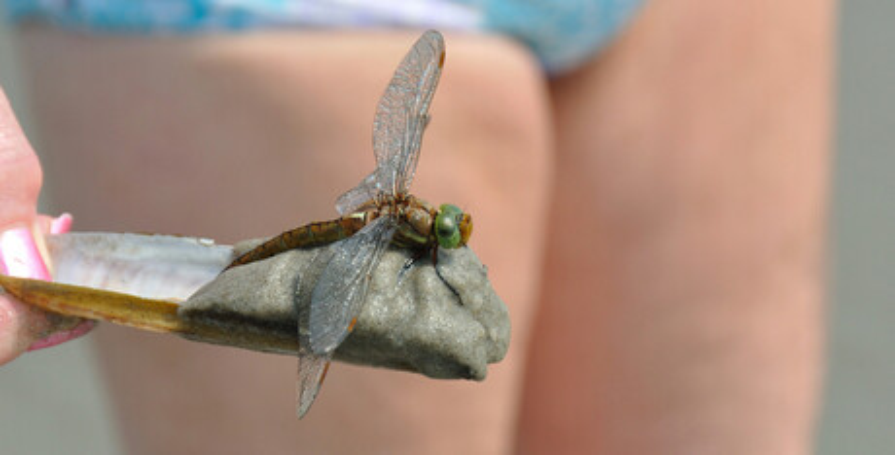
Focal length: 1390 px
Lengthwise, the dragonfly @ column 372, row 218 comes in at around 6.6 cm.
